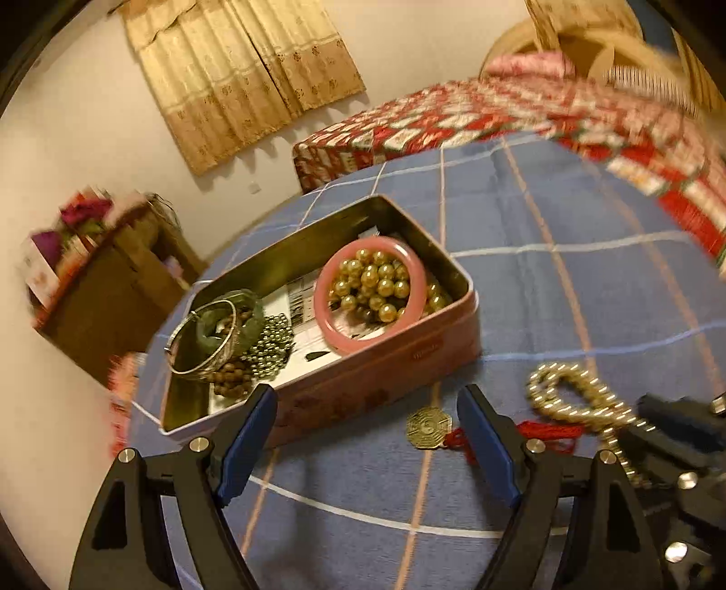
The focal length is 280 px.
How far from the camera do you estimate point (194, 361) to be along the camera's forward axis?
19.2 cm

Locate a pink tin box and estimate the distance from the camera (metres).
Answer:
(386, 368), 0.123 metres

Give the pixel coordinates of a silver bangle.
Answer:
[204,336]

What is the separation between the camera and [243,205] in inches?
75.77

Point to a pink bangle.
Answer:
(325, 291)

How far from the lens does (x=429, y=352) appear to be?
4.90 inches

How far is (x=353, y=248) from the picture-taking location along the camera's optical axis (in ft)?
0.611

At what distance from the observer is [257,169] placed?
5.988ft

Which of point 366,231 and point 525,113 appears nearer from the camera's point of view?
point 366,231

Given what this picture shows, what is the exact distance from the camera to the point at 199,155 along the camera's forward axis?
58.21 inches

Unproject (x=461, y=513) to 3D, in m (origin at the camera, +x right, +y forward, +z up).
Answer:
(0.042, 0.093, -0.088)

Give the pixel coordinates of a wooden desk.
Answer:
(114, 291)

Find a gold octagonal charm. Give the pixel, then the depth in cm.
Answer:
[427, 429], 12.8 cm

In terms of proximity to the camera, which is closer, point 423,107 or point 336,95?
point 423,107

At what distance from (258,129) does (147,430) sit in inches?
82.20

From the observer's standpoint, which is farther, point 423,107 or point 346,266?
point 423,107

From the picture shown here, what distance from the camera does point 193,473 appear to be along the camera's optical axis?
5.7cm

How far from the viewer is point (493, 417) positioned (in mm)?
84

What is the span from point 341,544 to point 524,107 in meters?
0.798

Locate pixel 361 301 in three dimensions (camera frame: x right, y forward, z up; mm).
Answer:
(-3, 185, 7)

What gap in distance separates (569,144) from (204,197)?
2183 mm

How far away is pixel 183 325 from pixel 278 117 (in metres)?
2.081
